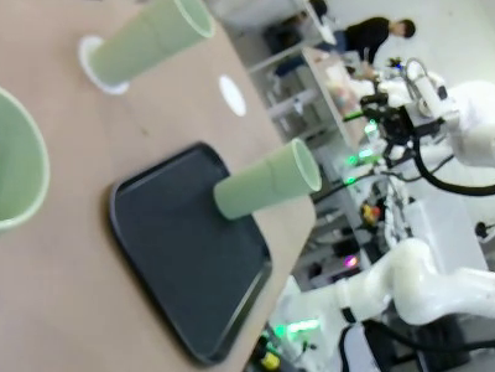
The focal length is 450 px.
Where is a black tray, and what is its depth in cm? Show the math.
Position in the image: (202, 265)
Opposite edges: (152, 167), (238, 330)
Span in the image = sqrt((238 - 152)^2 + (330 - 167)^2) = 184 px
Actual span: about 26.0 cm
Distance = focal length * actual span / span in the image = 450 * 26.0 / 184 = 63.6 cm
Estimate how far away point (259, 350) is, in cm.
93.5
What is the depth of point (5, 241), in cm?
35.5
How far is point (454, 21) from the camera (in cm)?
414.3
